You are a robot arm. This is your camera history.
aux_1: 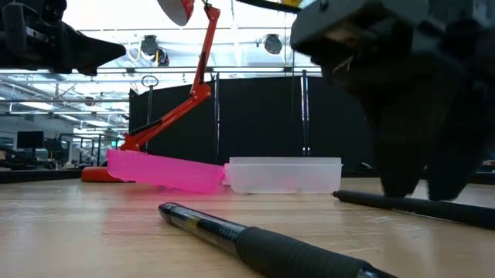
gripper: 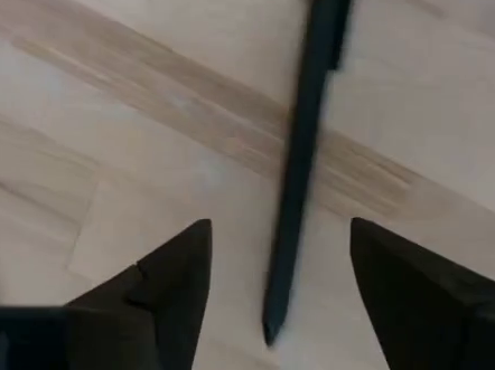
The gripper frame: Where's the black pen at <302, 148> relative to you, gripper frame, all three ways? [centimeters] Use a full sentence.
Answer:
The end effector reaches the black pen at <302, 148> with its fingertips after moving 0.8cm right, 2.2cm up and 1.5cm forward.
